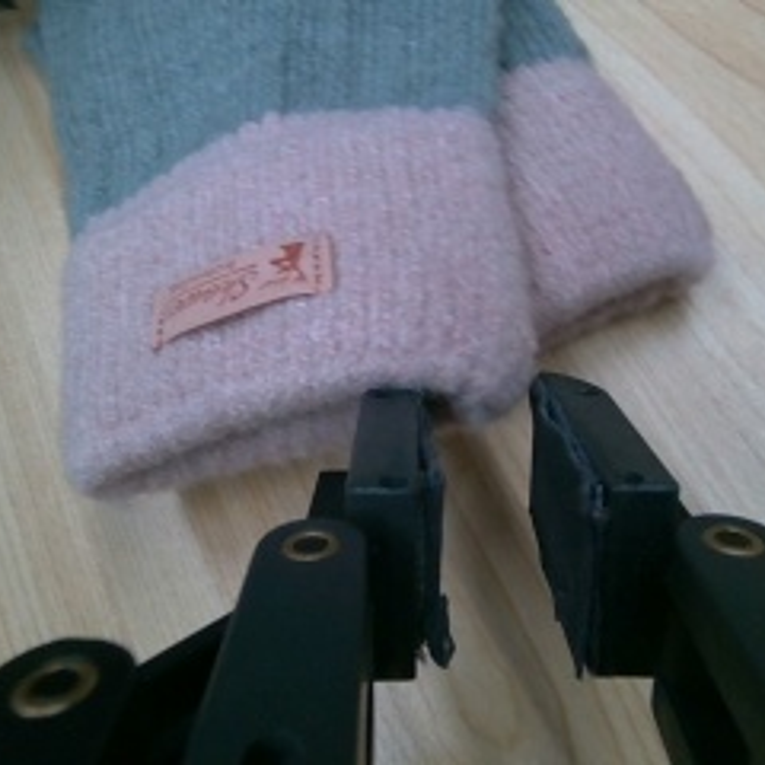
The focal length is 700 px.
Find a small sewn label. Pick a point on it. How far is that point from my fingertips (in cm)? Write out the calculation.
Where the fingertips would meet: at (474, 422), depth ≈ 11.2 cm
Small sewn label: at (240, 291), depth ≈ 11.9 cm
Forward = object depth - fingertip depth = 11.9 - 11.2 = 0.7 cm
Right of the fingertips ≈ -4.0 cm
Down from the fingertips ≈ -2.2 cm
Distance = √(forward² + right² + down²) = √(0.7² + (-4.0)² + (-2.2)²) = 4.6 cm
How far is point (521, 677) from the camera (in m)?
0.113
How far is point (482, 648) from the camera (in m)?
0.116
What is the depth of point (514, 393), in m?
0.097
